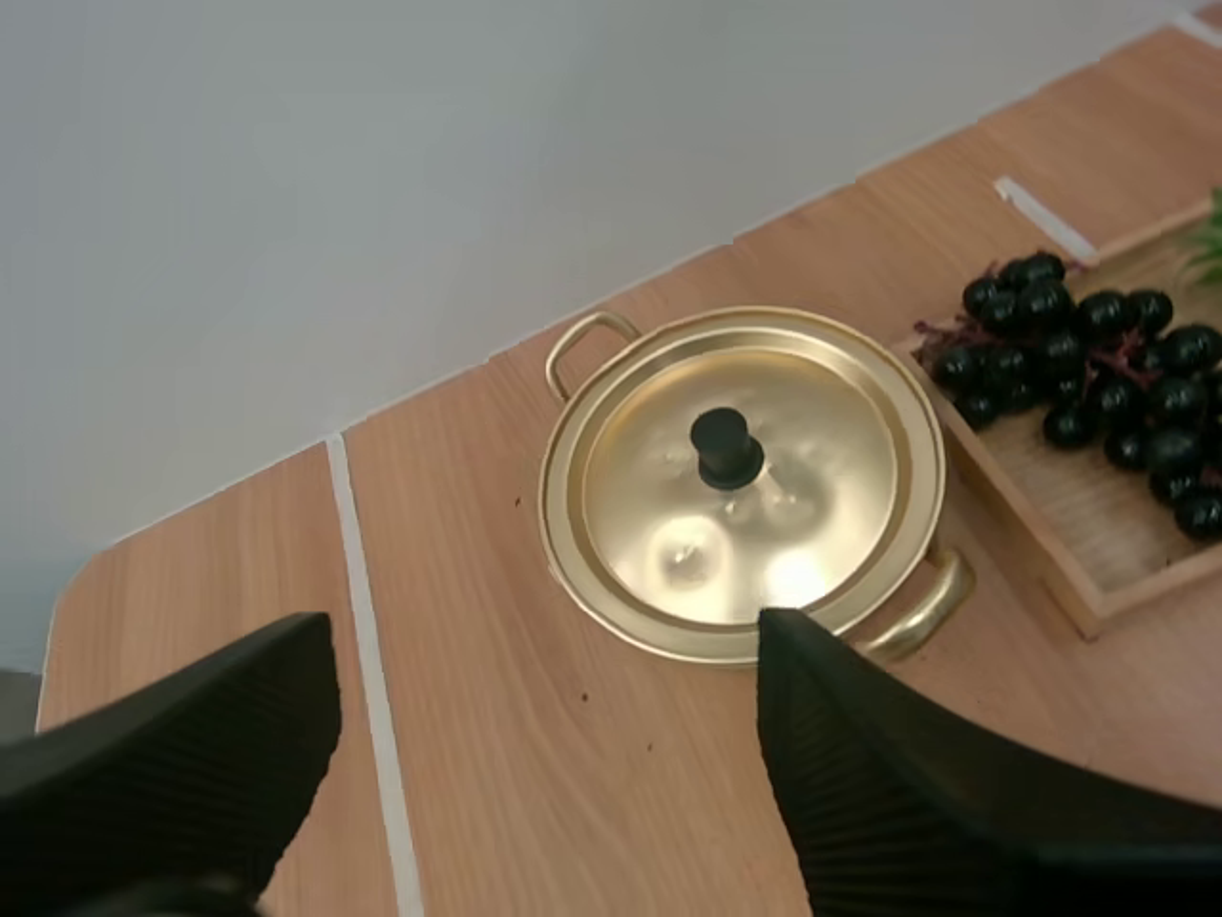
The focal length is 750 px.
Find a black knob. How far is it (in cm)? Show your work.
Position in the image: (732, 453)
Edges: (713, 409), (739, 486)
Span in the image = √((739 - 713)² + (486 - 409)²) = 81 px
True span ≈ 3.4 cm
Depth = focal length × true span / span in the image = 750 × 3.4 / 81 = 31.5 cm
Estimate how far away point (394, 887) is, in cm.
33.8
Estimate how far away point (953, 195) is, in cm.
45.4
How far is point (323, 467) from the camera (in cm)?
49.1
